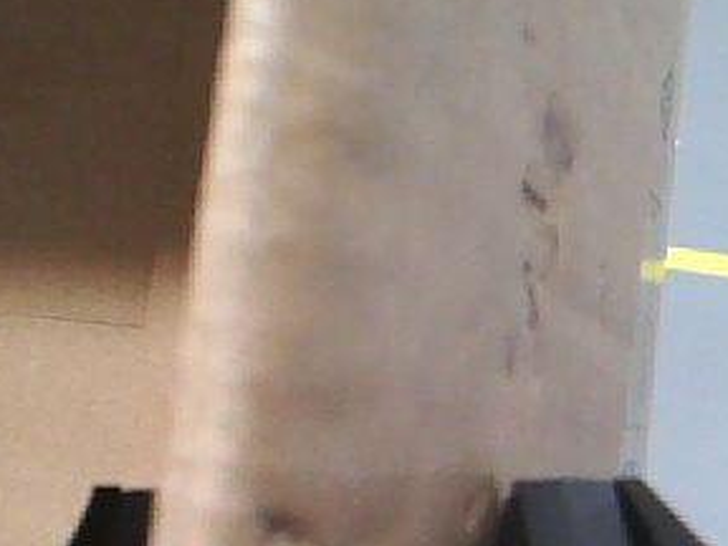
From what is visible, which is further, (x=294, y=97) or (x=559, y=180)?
(x=559, y=180)

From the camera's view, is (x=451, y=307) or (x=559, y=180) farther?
(x=559, y=180)

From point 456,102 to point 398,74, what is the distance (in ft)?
0.043

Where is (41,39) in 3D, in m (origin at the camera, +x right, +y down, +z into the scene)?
(-0.095, -0.069, 0.371)

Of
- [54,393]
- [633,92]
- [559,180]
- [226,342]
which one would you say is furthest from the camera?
[54,393]

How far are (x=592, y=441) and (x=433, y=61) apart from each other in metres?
0.087

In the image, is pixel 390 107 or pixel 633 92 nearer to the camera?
pixel 390 107

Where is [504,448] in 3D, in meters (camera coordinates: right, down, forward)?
(0.013, 0.016, 0.118)

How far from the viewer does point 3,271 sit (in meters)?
0.370

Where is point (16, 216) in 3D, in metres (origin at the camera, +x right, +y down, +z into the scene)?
(-0.102, -0.017, 0.371)

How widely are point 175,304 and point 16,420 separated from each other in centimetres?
5.9

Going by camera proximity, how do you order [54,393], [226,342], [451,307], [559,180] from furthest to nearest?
1. [54,393]
2. [559,180]
3. [451,307]
4. [226,342]

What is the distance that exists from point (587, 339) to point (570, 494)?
2.12 inches

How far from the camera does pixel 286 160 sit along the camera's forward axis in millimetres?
78

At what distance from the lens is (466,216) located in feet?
0.340

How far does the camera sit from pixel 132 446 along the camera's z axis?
0.352 m

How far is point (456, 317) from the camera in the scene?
0.339 ft

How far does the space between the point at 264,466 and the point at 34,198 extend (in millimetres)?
308

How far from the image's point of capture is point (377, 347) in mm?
87

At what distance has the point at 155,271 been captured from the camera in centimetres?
35.7

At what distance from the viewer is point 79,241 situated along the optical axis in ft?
1.193

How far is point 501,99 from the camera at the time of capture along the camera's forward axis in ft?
0.363
